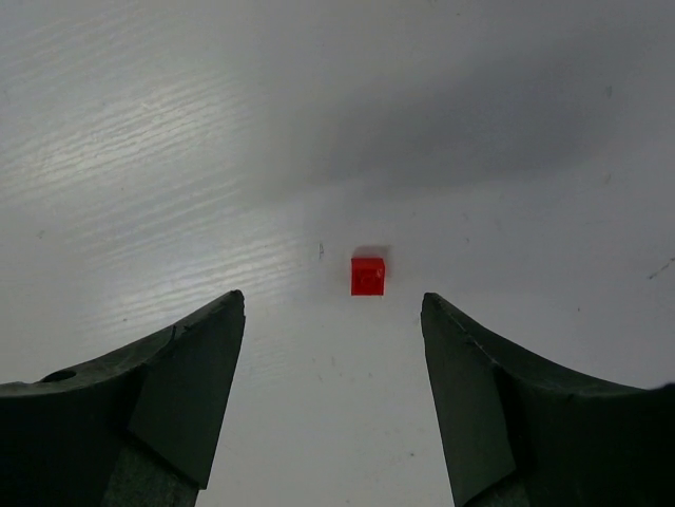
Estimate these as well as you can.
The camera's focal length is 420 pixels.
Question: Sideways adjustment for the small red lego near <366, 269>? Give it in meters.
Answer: Right: 0.015 meters.

